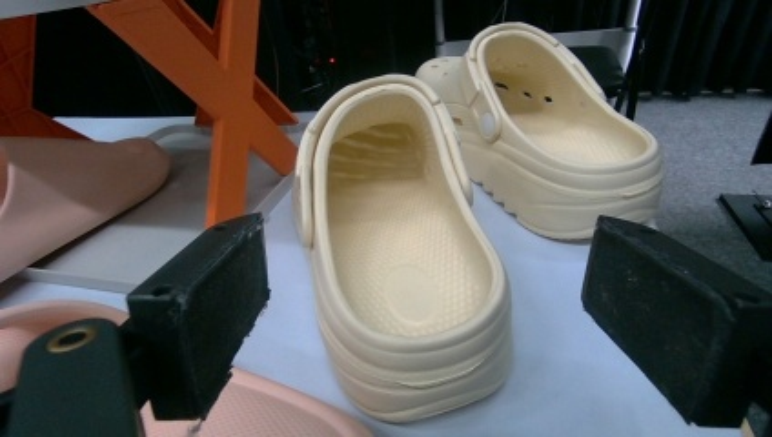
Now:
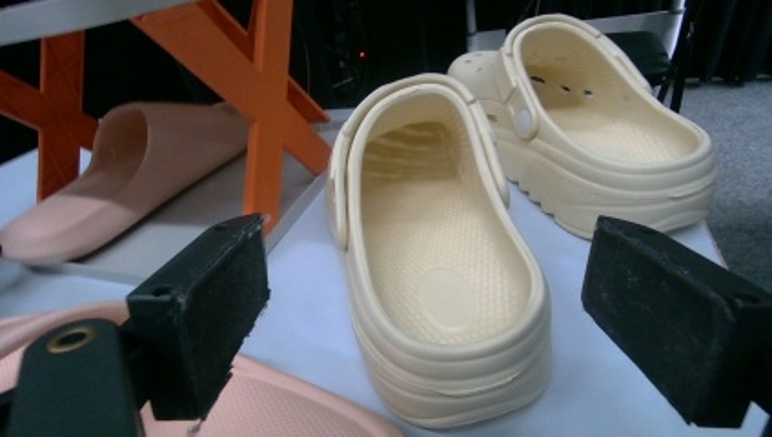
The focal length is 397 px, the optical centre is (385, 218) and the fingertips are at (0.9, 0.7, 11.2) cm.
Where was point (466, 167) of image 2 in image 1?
[431, 167]
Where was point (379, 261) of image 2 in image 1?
[345, 259]
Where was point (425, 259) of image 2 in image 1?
[390, 256]
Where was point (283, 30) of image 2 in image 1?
[249, 28]
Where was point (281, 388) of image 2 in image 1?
[250, 389]
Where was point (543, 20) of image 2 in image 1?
[505, 28]
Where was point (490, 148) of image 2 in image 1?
[454, 147]
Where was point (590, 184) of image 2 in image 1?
[550, 184]
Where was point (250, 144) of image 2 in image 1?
[214, 143]
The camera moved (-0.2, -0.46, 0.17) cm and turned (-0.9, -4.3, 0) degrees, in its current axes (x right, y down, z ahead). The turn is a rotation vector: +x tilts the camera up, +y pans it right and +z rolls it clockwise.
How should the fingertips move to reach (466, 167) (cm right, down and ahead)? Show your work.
Same point in image 1: (431, 167)
Lens distortion: small
With the camera's turn undone = (431, 167) rotated by (0.9, 4.3, 0) degrees = (462, 160)
Disparity in y = 160 - 167 = -7 px, too small to triangulate
Depth ≈ 23.4 cm
Right of the camera = (x - centre x) × depth / focal length = (466 - 385) × 23.4 / 397 = 4.8 cm
Down from the camera = (y - centre y) × depth / focal length = (167 - 218) × 23.4 / 397 = -3.0 cm
Offset = (right, down, depth) - fingertips = (4.8, -3.0, 23.4) - (0.9, 0.7, 11.2) = (3.9, -3.7, 12.2) cm
Between the fingers? no
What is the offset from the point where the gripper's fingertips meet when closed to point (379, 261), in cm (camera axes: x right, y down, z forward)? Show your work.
Same point in image 1: (345, 259)
Lens distortion: small
With the camera's turn undone = (345, 259) rotated by (0.9, 4.3, 0) degrees = (375, 253)
Disparity in y = 253 - 261 = -8 px, too small to triangulate
Depth ≈ 21.2 cm
Right of the camera = (x - centre x) × depth / focal length = (379 - 385) × 21.2 / 397 = -0.3 cm
Down from the camera = (y - centre y) × depth / focal length = (261 - 218) × 21.2 / 397 = 2.3 cm
Offset = (right, down, depth) - fingertips = (-0.3, 2.3, 21.2) - (0.9, 0.7, 11.2) = (-1.2, 1.6, 10.0) cm
Between the fingers? no
